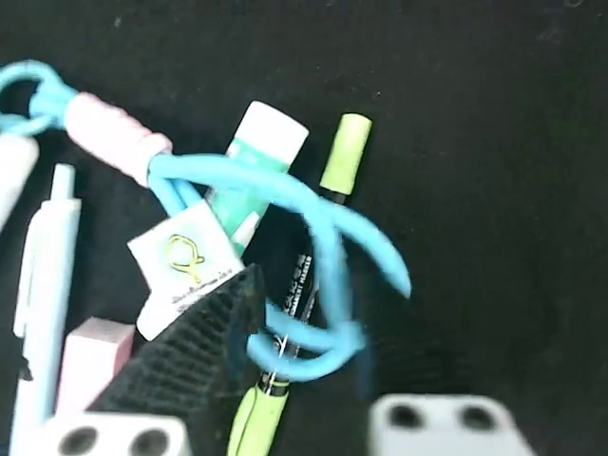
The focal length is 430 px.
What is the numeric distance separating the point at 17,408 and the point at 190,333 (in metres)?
0.089

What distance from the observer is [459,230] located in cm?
16.2

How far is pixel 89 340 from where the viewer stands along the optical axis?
13.7cm

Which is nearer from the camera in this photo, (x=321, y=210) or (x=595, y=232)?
(x=321, y=210)

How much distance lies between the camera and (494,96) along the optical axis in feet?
0.509

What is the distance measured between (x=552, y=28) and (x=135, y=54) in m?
0.145

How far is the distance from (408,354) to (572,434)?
14.1 cm

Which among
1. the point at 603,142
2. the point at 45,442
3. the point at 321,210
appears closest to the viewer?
the point at 45,442

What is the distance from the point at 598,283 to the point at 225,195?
150mm

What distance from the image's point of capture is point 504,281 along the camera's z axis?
16.7cm

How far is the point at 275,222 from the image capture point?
0.153m

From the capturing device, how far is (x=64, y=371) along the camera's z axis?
139mm

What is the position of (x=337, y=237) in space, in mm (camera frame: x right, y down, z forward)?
(12, 5, 130)

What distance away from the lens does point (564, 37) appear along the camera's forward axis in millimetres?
154

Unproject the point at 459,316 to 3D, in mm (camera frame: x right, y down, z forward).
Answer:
(62, 36, 167)

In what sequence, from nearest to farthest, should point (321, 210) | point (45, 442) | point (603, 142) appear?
point (45, 442) → point (321, 210) → point (603, 142)

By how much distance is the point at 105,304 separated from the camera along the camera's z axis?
153 millimetres

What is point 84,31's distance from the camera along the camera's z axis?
0.455ft

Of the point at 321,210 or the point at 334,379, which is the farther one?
the point at 334,379

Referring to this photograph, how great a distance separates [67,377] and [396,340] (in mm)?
106

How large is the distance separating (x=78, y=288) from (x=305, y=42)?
0.378ft

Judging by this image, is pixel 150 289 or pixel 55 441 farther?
pixel 150 289

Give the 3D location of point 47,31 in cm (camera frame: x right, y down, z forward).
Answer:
(-8.0, -6.1, 13.8)
